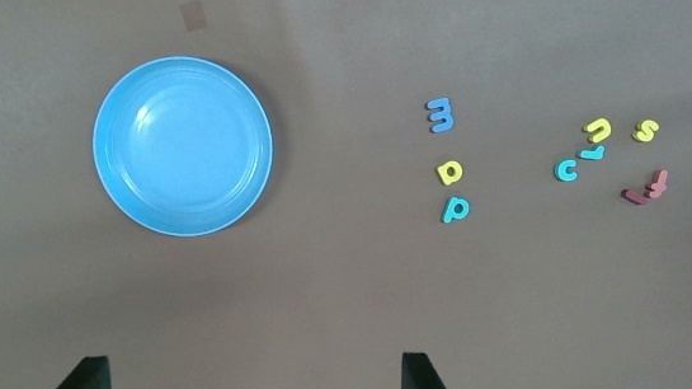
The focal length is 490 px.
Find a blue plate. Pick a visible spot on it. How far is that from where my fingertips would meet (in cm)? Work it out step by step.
Where the fingertips would meet: pixel (258, 363), depth: about 16.4 cm
Blue plate: pixel (182, 132), depth: about 55.8 cm
Forward = object depth - fingertip depth = 55.8 - 16.4 = 39.4 cm
Right of the fingertips: about -11.2 cm
Down from the fingertips: about -11.3 cm
Total distance = sqrt(forward^2 + right^2 + down^2) = sqrt(39.4^2 + (-11.2)^2 + (-11.3)^2) = 42.5 cm
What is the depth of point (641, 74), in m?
0.548
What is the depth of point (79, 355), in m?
0.610
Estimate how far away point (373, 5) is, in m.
0.540
